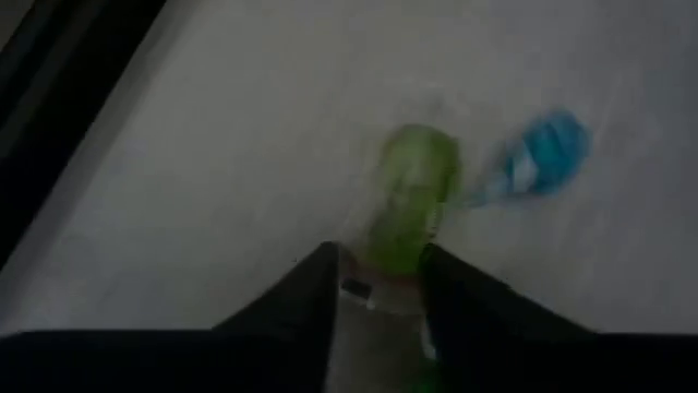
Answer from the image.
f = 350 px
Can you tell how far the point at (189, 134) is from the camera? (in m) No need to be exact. ~0.12 m
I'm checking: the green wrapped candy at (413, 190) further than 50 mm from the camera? Yes
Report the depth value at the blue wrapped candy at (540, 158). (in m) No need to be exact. ~0.11 m
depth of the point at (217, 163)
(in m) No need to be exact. ~0.12 m
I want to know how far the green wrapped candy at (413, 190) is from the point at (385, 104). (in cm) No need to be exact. ~3 cm
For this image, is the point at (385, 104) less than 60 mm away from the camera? No
